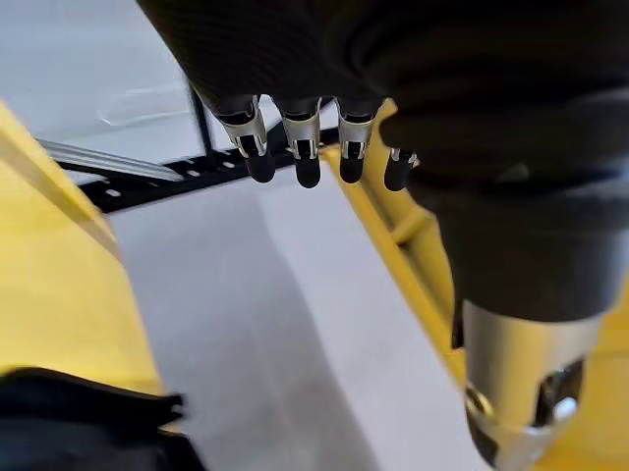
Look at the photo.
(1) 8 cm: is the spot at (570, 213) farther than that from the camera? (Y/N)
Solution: N.
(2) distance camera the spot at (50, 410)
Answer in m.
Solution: Roughly 0.145 m.
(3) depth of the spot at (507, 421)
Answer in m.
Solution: Roughly 0.077 m.
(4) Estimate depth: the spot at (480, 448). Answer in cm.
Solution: Roughly 8.9 cm.
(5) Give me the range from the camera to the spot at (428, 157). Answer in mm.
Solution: Roughly 60 mm.
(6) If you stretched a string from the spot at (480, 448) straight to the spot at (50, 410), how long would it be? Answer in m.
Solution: Roughly 0.184 m.
